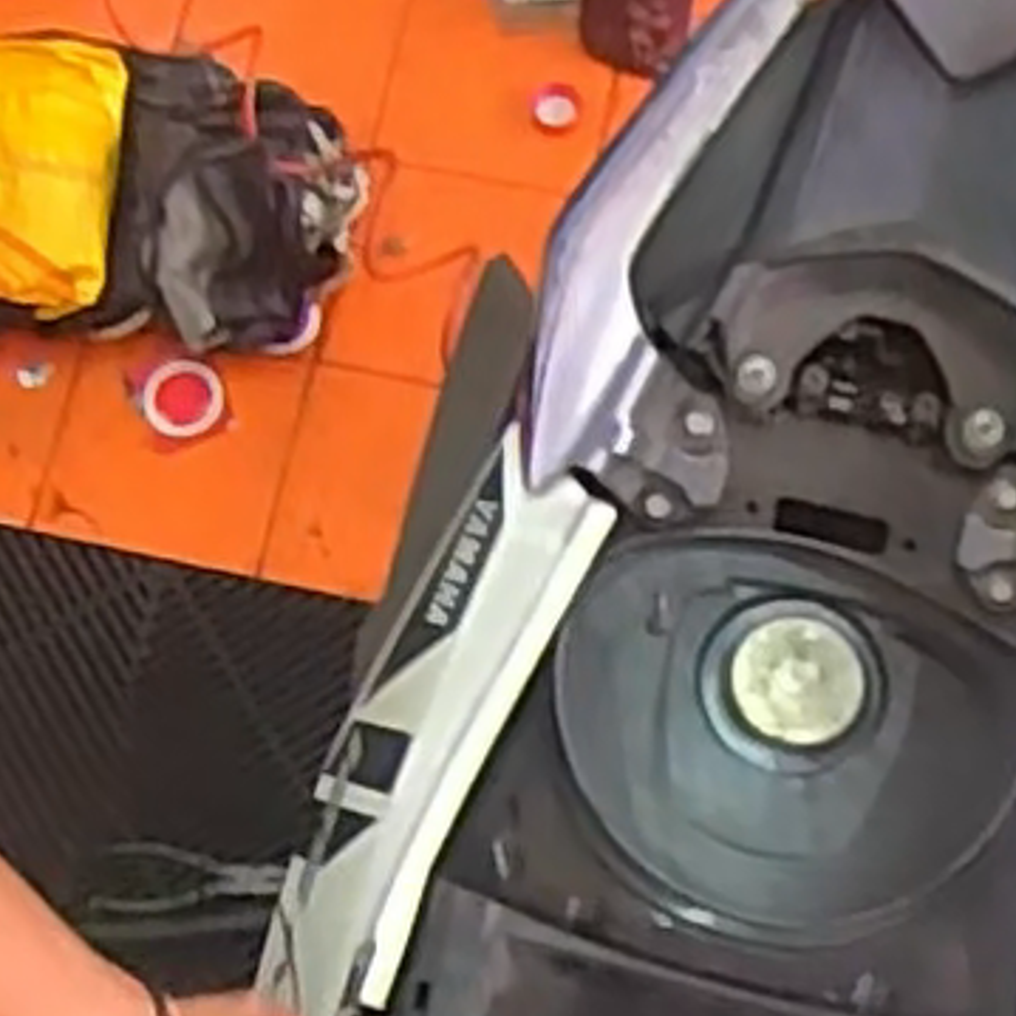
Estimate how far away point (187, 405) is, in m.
1.61
